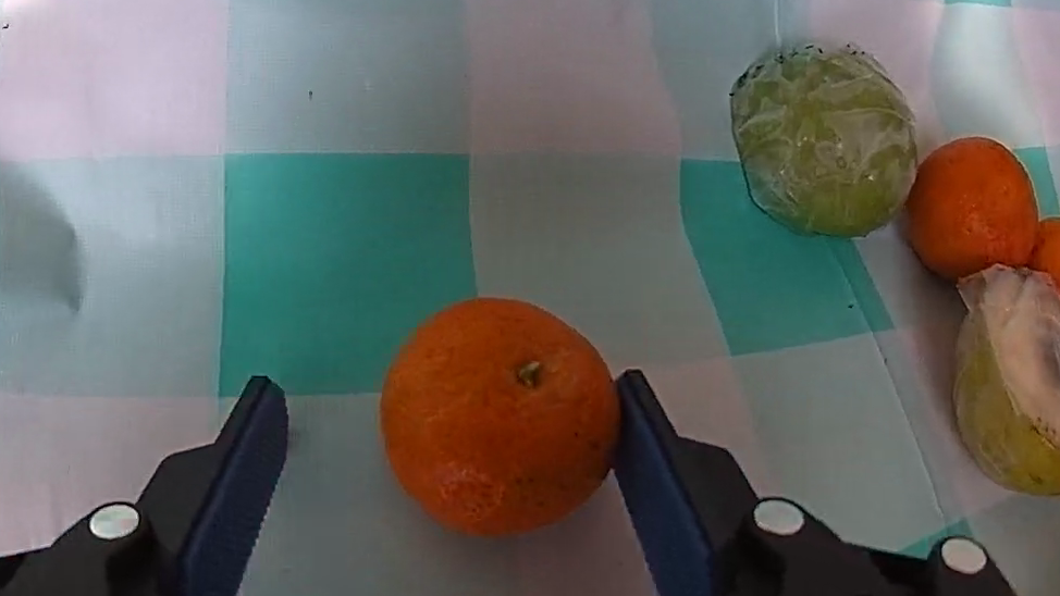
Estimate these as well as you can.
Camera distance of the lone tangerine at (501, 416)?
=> 9.9 centimetres.
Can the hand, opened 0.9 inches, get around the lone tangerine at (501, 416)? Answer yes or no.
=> No.
